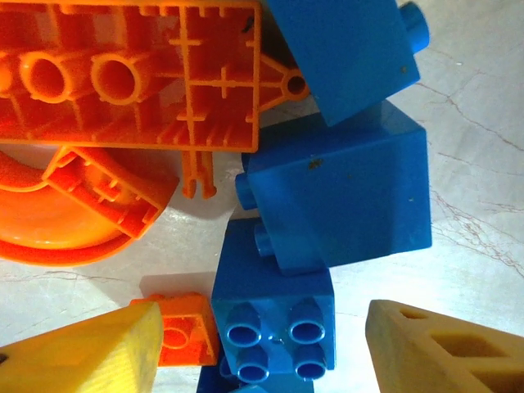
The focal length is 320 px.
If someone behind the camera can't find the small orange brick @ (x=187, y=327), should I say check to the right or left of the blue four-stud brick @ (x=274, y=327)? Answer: left
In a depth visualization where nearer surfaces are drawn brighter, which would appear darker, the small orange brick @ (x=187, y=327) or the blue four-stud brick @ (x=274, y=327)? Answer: the small orange brick
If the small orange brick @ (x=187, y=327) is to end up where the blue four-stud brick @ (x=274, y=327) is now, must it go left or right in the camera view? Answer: right
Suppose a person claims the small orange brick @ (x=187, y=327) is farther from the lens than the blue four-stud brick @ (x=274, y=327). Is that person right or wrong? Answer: right
